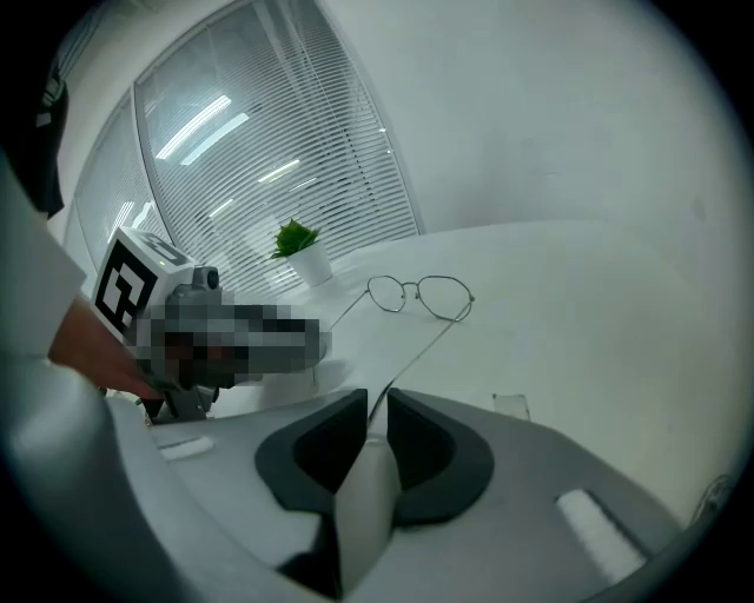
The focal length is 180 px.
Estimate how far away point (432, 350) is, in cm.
15.3
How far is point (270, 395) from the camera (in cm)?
16.7
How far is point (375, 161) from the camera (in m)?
0.610
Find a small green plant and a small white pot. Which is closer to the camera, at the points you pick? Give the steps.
Small green plant: pixel (295, 237), depth ≈ 38.5 cm
Small white pot: pixel (310, 263), depth ≈ 42.5 cm
Comparison: 38.5 < 42.5
Closer: small green plant
